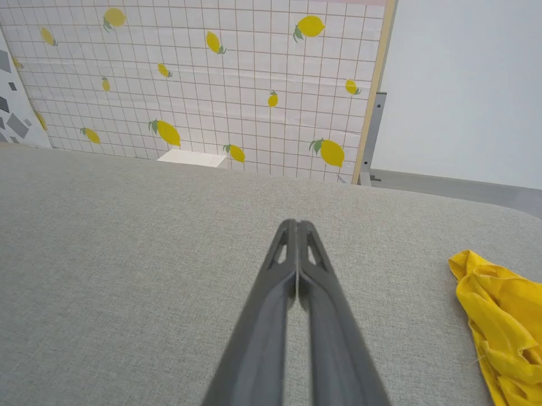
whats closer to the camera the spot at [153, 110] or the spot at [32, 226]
The spot at [32, 226]

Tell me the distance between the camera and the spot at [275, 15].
74.5 centimeters

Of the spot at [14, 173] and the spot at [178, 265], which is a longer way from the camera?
The spot at [14, 173]

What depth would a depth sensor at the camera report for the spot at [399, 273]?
28.2 centimeters

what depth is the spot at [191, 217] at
35.5 centimeters

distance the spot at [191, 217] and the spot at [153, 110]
78.6 centimeters

